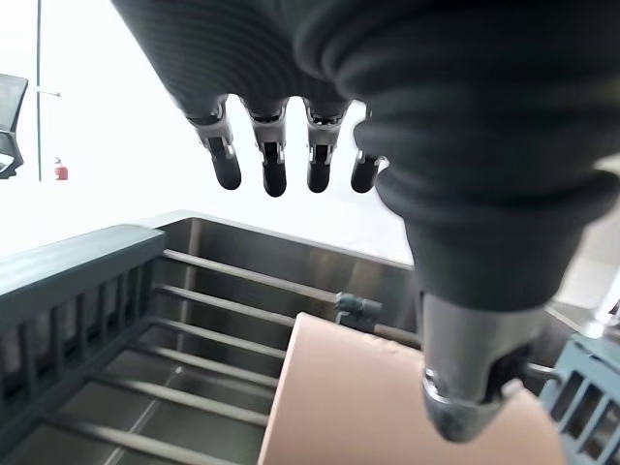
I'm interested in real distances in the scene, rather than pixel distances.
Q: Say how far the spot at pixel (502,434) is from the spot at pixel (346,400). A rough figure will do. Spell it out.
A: six centimetres
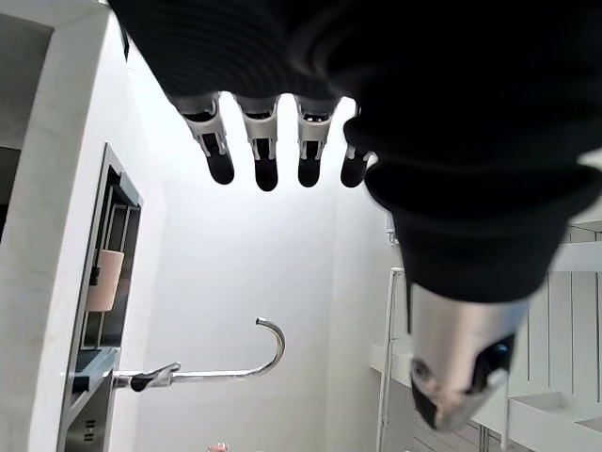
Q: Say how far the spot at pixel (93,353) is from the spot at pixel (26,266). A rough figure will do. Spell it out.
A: thirty-five centimetres
